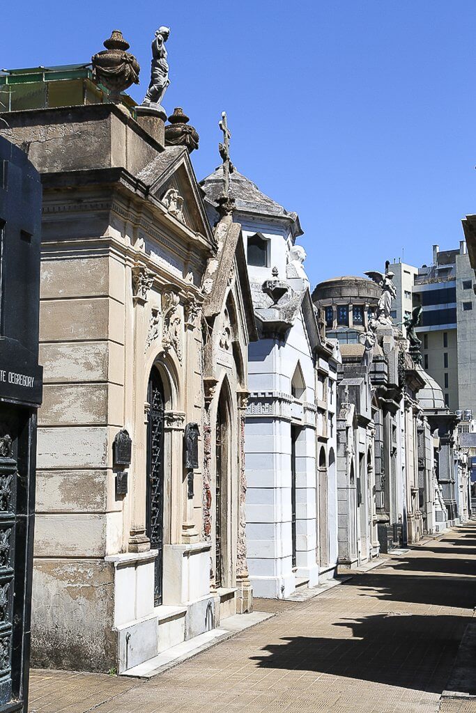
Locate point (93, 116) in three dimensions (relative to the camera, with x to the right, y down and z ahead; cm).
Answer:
(-180, -297, 1232)

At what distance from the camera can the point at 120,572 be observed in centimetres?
1173

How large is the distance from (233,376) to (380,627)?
198 inches

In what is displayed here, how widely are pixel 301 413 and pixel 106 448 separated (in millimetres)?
11384

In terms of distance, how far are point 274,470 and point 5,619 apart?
12682 millimetres

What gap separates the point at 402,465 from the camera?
42.3 m

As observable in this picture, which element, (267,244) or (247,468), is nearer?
(247,468)

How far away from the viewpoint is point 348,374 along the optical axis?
3303 centimetres

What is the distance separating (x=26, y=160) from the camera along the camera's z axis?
8.44 m

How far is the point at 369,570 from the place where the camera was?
1151 inches

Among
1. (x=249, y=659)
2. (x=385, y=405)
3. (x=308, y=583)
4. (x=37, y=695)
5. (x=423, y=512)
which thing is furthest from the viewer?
(x=423, y=512)

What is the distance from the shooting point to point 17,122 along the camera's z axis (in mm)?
12773

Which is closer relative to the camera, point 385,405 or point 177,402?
point 177,402

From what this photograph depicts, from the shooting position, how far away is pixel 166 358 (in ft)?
46.5

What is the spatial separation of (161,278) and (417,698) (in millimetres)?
6410

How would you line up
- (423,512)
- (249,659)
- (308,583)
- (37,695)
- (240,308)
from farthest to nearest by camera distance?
(423,512)
(308,583)
(240,308)
(249,659)
(37,695)

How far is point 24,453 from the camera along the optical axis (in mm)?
7973

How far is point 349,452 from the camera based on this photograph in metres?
28.6

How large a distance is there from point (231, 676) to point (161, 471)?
332cm

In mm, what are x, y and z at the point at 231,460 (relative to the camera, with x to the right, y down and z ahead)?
(-110, 1823, 17406)

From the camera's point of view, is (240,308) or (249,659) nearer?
(249,659)

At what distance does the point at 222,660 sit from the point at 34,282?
6854mm

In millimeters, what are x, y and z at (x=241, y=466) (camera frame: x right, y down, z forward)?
(62, 1973, 17766)
